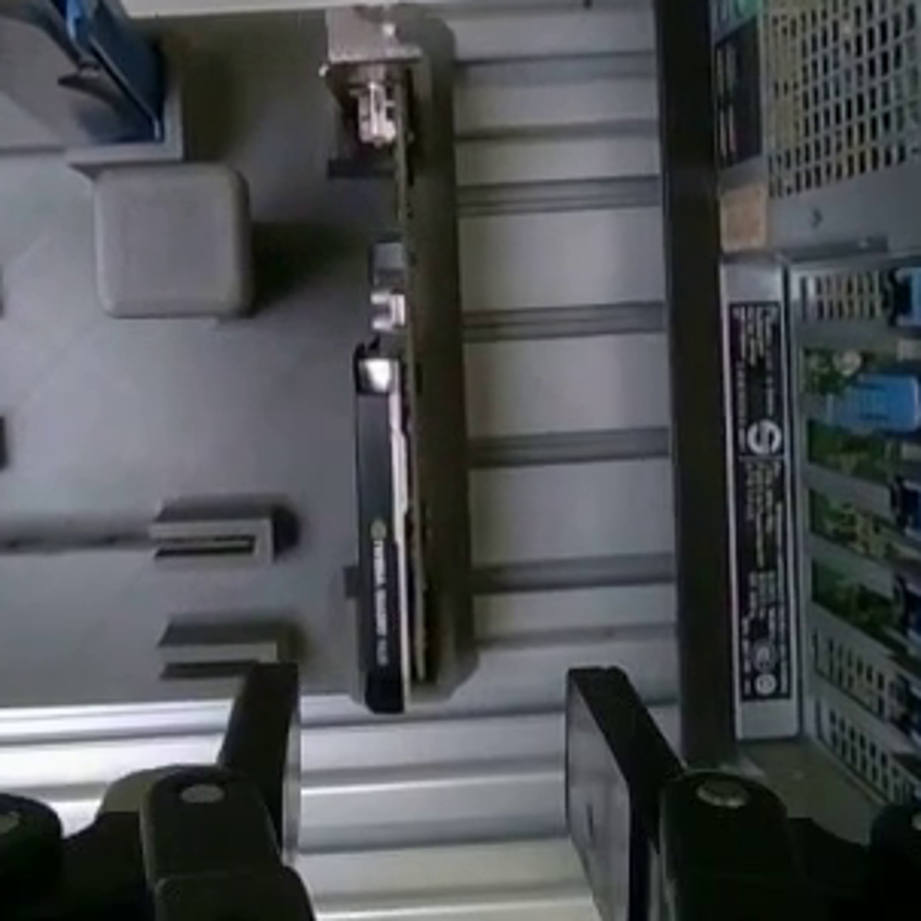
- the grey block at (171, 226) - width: 1.1 inches
